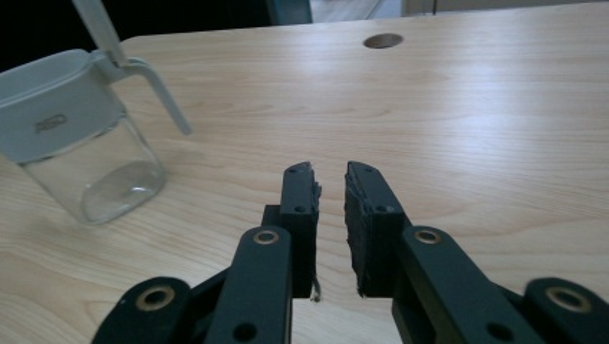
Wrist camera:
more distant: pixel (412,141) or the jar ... pixel (412,141)
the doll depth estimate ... no doll visible
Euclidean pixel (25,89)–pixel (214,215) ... 15.1 centimeters
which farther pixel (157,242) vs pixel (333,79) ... pixel (333,79)
